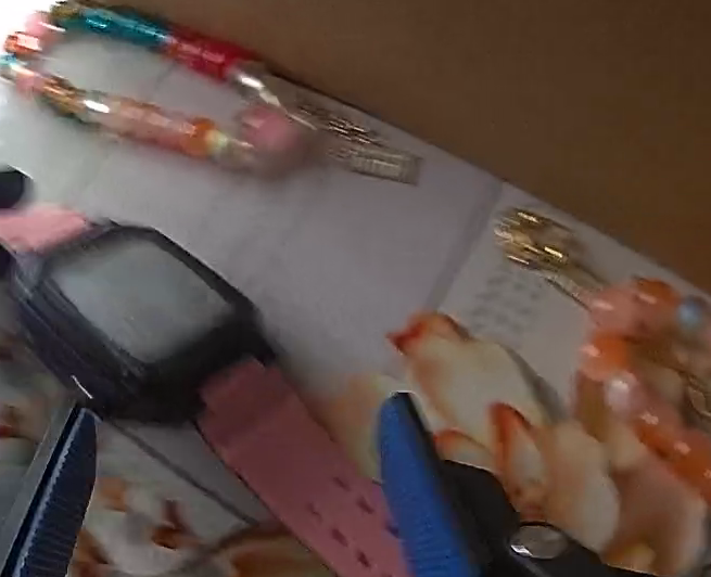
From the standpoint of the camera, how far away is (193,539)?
122 mm

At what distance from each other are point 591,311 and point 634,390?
0.060ft

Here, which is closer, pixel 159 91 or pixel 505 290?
pixel 505 290

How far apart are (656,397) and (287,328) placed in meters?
0.076

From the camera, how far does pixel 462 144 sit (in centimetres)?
14.0

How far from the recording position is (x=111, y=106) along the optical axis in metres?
0.163

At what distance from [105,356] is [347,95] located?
80mm

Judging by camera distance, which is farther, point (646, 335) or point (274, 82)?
point (274, 82)

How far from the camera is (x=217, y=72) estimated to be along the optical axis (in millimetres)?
161

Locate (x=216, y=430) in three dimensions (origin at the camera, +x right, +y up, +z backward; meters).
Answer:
(-0.026, -0.028, -0.125)

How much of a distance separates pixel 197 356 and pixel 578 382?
0.243ft

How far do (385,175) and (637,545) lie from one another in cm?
9.3

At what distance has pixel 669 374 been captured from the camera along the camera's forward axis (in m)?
0.122

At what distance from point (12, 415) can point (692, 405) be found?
0.480 ft

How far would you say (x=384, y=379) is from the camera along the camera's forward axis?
0.429ft

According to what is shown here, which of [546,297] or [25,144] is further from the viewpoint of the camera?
[25,144]

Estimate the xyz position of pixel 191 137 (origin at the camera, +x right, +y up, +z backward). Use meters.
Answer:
(-0.039, 0.037, -0.156)

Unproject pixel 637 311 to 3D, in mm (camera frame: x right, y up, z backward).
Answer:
(57, -5, -126)

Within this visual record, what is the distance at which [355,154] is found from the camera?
0.489 ft

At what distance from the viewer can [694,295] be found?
0.416ft

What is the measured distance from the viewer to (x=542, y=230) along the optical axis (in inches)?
5.38
